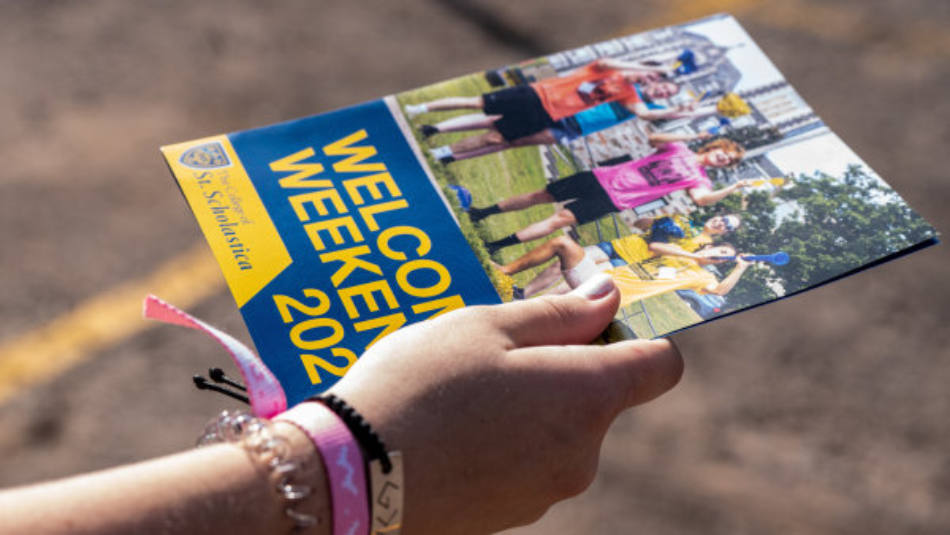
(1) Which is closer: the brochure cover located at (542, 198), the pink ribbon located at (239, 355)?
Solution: The pink ribbon sits closer.
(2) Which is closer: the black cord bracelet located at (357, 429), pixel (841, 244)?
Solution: The black cord bracelet located at (357, 429) sits closer.
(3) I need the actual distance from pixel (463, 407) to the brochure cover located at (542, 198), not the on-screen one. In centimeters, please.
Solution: The distance is about 10.6cm.
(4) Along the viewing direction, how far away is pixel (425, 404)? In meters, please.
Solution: That's 0.269m.
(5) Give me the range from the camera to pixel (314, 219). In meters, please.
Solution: Depth: 0.340m.
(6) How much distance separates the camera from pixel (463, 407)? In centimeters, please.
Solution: Roughly 27.3cm.
